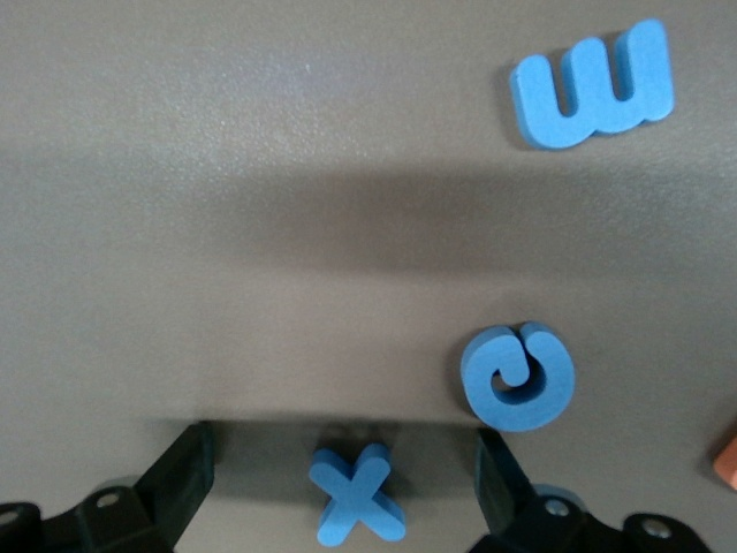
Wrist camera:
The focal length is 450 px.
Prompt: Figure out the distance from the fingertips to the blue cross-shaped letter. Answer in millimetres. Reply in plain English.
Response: Straight-line range from the fingertips to the blue cross-shaped letter: 24 mm.

